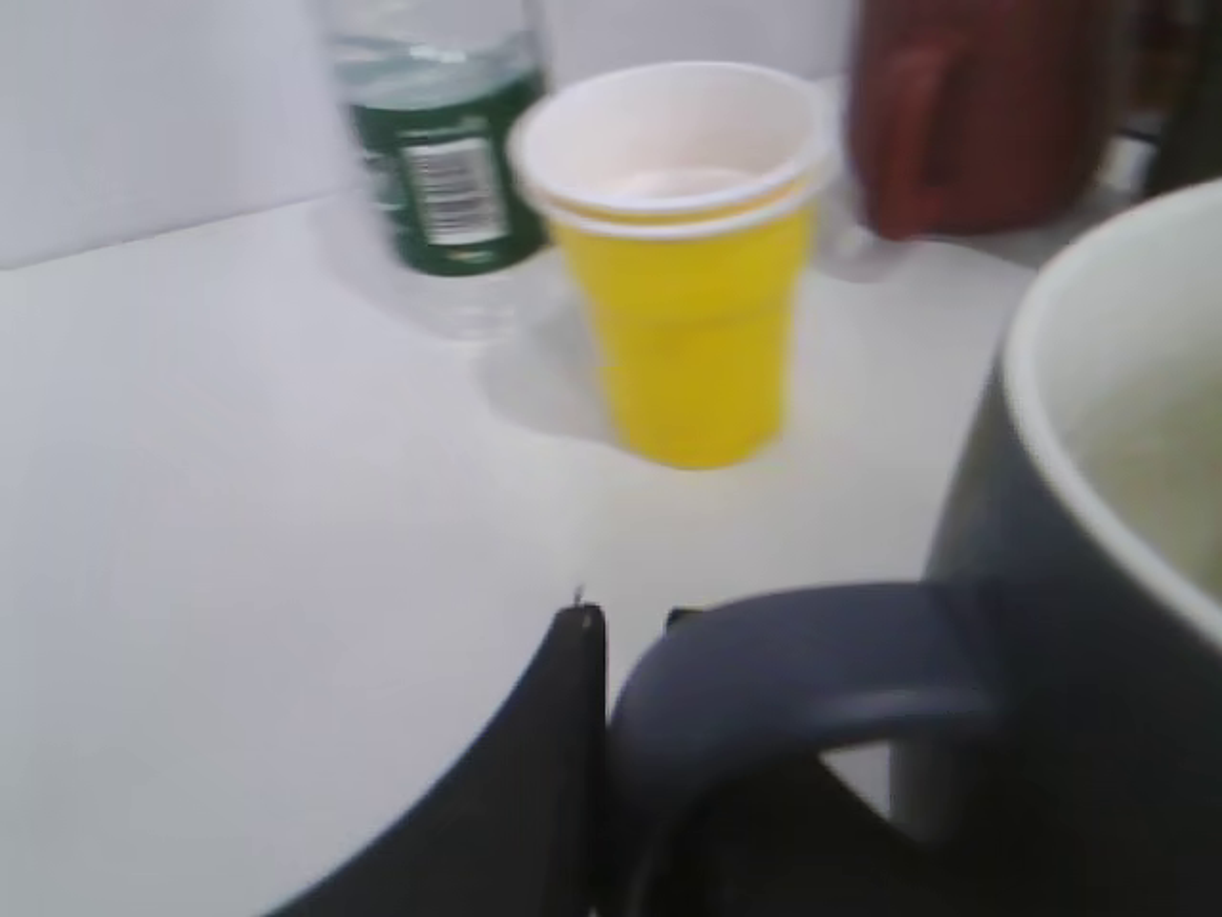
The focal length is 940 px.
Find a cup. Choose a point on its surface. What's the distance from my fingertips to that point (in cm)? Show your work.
Where the fingertips would meet: pixel (632, 704), depth ≈ 12.0 cm
Cup: pixel (673, 176), depth ≈ 24.8 cm
Forward = object depth − fingertip depth = 24.8 − 12.0 = 12.8 cm
Right of the fingertips ≈ 1.3 cm
Down from the fingertips ≈ -10.1 cm
Total distance = √(forward² + right² + down²) = √(12.8² + 1.3² + (-10.1)²) = 16.4 cm
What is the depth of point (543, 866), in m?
0.066
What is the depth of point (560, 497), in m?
0.242
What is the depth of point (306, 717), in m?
0.199
